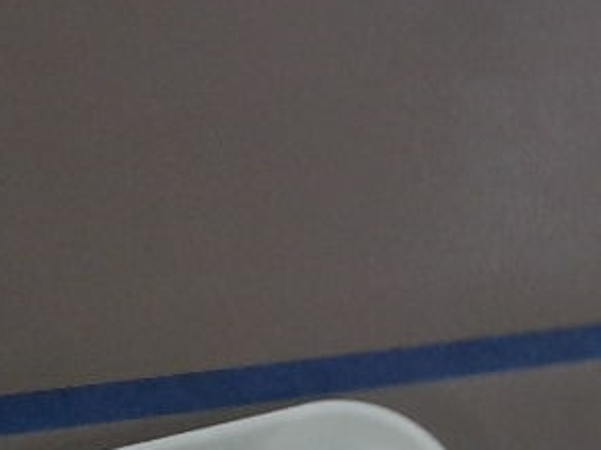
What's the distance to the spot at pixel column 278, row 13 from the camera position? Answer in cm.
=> 27.6 cm
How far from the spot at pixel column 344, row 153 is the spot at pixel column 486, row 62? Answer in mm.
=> 56 mm
